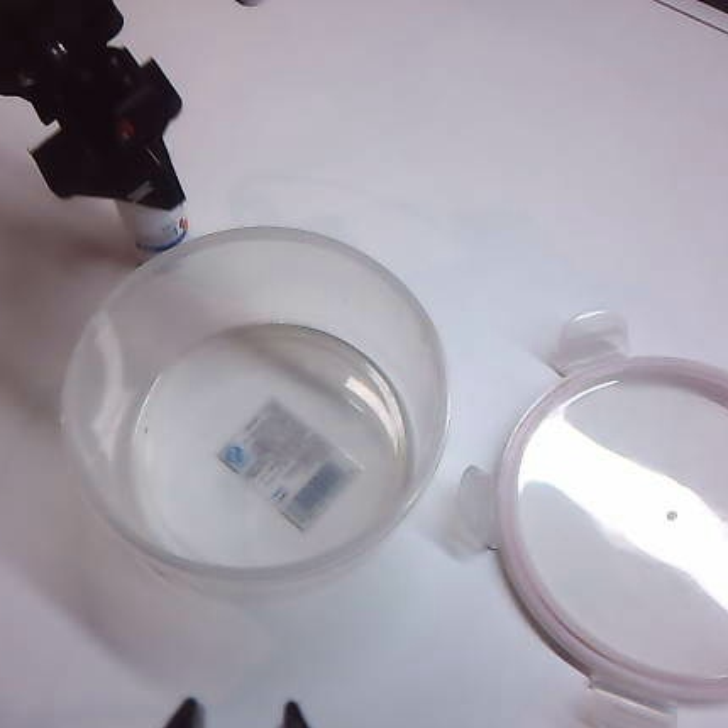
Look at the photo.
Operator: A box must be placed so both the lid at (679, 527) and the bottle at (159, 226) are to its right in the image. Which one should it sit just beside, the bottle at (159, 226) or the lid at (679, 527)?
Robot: The bottle
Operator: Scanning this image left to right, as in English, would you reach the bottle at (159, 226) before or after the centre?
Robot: Before
